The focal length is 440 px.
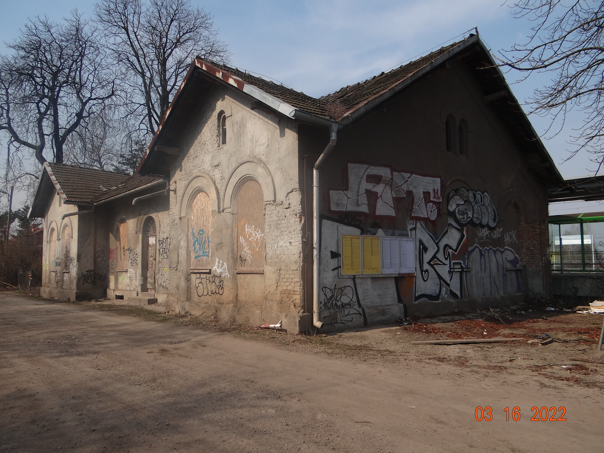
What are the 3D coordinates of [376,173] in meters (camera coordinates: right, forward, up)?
(1.73, 10.16, 1.23)

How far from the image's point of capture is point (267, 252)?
9.41 m

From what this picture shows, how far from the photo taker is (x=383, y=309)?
32.3 ft

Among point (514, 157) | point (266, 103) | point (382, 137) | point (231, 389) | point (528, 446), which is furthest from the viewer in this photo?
point (514, 157)

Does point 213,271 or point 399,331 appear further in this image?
point 213,271

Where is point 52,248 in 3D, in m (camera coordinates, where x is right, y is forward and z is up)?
(-12.20, 21.39, -1.08)

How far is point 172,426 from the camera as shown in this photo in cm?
419

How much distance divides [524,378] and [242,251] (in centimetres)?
647

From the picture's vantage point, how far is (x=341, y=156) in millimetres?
9414

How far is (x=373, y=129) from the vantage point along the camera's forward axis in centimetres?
1023

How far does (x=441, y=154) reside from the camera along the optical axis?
12141 millimetres

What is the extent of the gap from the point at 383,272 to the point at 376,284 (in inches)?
12.7

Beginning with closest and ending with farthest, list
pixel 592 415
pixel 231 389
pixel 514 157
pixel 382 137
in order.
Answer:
pixel 592 415 < pixel 231 389 < pixel 382 137 < pixel 514 157

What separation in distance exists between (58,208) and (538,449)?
22.0m

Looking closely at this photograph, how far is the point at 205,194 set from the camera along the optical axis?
11.9m

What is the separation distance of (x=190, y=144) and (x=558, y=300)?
44.1ft

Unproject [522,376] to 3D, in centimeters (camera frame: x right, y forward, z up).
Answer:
(295, 583, -200)

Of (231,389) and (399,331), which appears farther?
(399,331)

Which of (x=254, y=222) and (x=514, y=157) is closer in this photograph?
(x=254, y=222)

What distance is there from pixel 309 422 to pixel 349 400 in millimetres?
805

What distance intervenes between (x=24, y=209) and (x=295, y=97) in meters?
38.4

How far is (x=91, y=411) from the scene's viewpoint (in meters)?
4.66

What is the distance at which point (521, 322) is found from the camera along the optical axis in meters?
10.7
